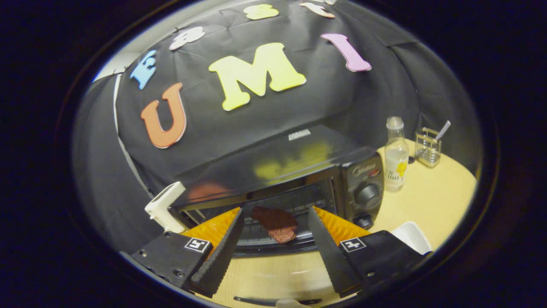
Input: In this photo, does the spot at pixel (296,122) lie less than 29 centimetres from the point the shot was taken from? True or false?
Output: false
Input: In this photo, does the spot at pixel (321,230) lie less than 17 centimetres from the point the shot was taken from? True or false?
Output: true
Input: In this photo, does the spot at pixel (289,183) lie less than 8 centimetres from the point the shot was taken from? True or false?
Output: false
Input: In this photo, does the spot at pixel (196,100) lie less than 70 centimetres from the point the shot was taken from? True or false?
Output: true
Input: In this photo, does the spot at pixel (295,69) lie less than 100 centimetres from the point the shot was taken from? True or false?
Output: true
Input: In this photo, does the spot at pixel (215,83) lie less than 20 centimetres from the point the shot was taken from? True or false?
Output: false
